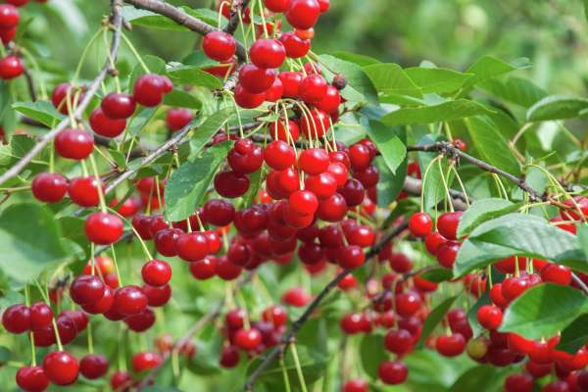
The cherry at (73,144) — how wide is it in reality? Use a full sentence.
To grasp the cherry at (73,144), the gripper must open about 0.7 inches.

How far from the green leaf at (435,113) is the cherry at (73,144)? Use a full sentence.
The direct distance between the cherry at (73,144) and the green leaf at (435,113) works out to 9.0 inches.

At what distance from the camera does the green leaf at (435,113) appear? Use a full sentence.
The camera depth at the green leaf at (435,113) is 26.4 inches.

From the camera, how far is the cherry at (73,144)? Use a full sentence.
Relative to the camera, the cherry at (73,144) sits at a depth of 21.1 inches.

